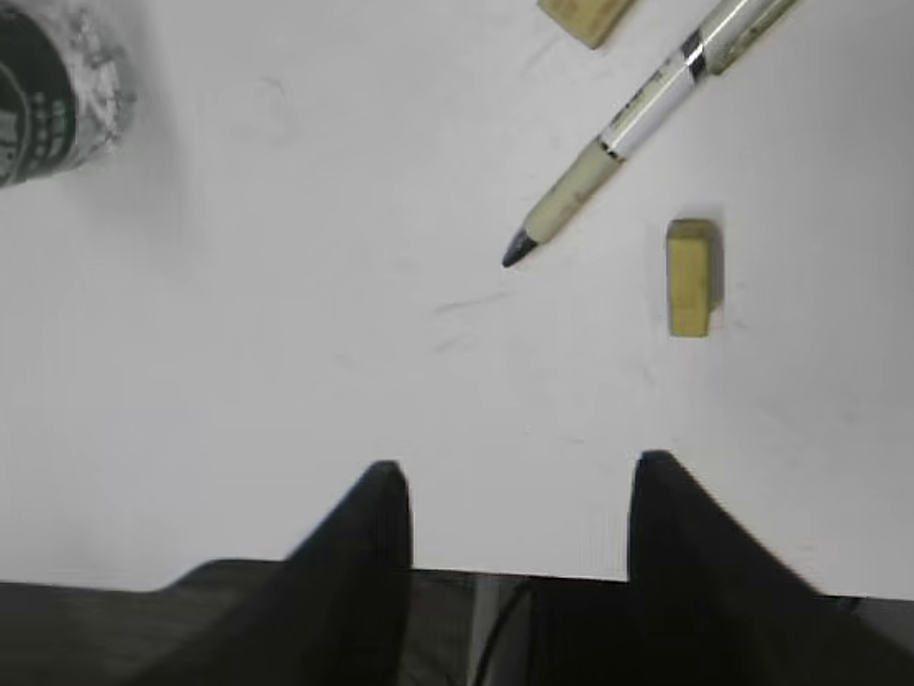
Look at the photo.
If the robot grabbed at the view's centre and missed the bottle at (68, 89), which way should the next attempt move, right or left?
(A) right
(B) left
(B)
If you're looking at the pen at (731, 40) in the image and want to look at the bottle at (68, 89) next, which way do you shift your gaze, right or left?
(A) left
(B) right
(A)
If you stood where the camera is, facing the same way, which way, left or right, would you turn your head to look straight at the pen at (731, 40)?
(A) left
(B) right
(B)
